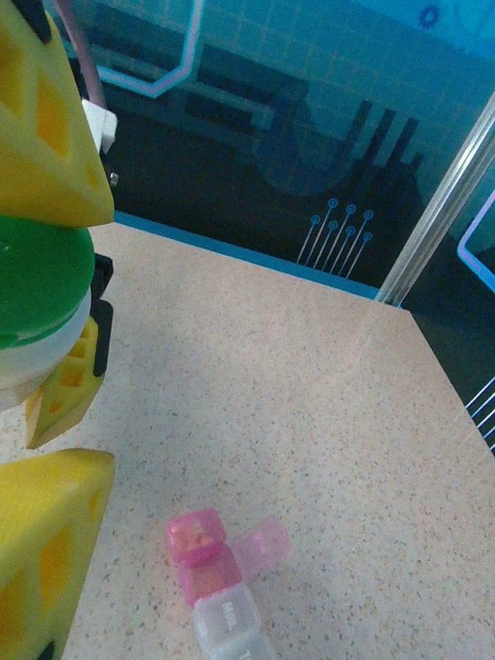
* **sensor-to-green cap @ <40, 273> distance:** 3 inches
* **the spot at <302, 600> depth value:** 12 inches
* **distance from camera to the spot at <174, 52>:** 24 inches
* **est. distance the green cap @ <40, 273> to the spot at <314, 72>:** 27 inches
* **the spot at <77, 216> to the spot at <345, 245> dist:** 30 inches
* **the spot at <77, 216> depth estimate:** 3 inches
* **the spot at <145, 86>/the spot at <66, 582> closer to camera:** the spot at <66, 582>
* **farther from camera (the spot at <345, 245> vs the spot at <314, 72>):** the spot at <345, 245>
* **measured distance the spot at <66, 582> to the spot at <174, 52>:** 28 inches
